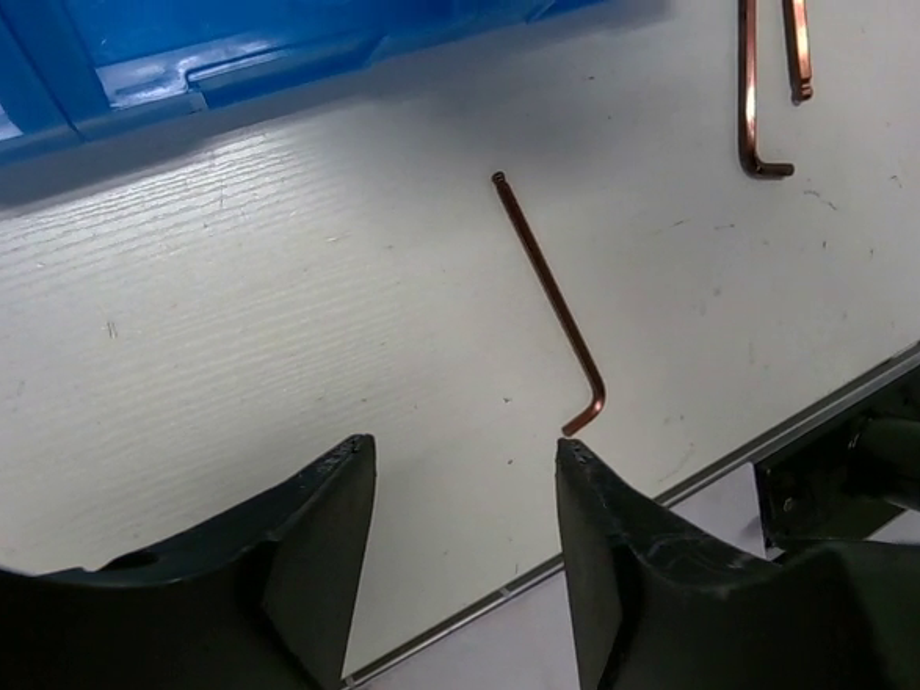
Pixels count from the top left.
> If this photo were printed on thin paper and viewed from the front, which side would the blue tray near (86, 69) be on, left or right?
Left.
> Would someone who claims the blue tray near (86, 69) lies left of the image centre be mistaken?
No.
